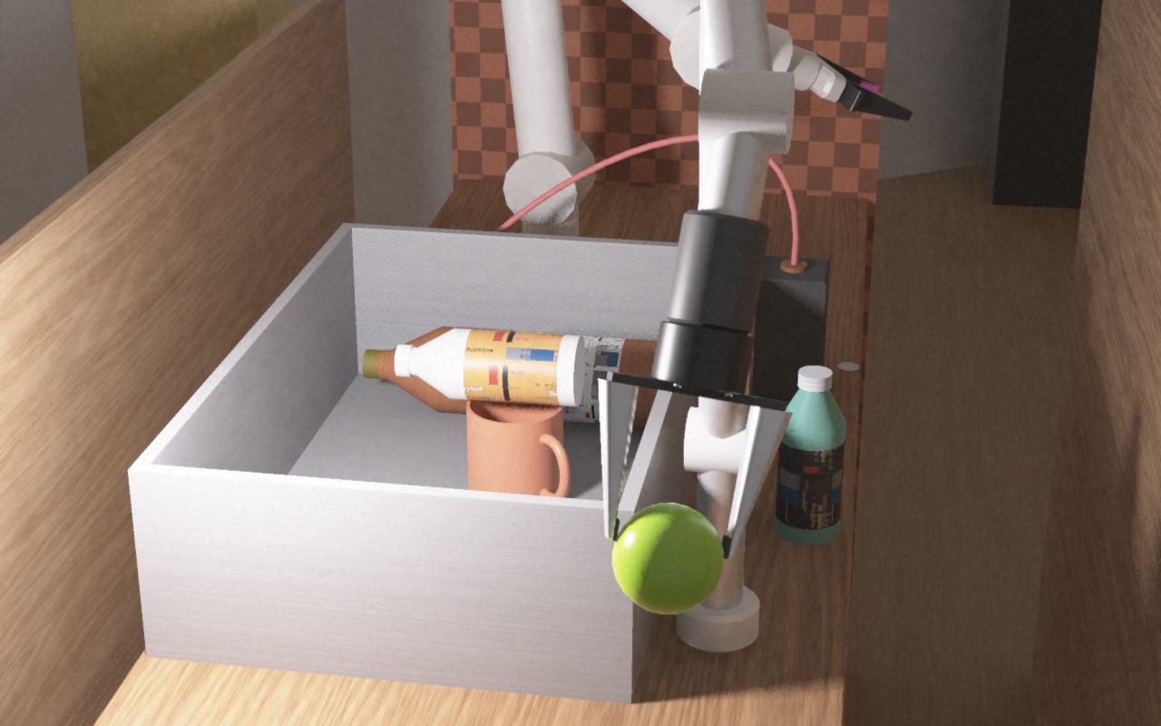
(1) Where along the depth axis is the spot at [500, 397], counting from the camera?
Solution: 180 cm.
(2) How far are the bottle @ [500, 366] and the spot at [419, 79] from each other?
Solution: 286 cm.
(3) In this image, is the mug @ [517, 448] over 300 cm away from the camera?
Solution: No.
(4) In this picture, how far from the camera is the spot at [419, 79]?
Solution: 455 cm.
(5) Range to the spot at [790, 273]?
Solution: 204 cm.
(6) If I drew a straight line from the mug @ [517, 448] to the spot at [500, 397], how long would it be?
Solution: 5 cm.
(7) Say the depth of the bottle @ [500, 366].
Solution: 178 cm.
